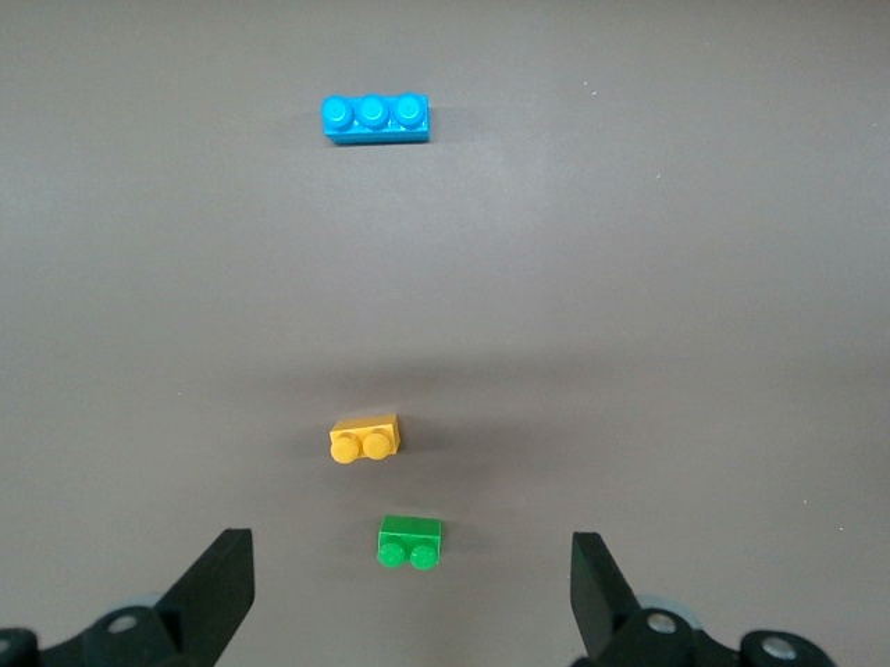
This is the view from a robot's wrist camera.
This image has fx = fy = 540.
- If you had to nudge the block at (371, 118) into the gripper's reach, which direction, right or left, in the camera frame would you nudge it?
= right
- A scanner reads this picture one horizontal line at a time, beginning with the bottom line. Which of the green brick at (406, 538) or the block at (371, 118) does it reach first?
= the green brick
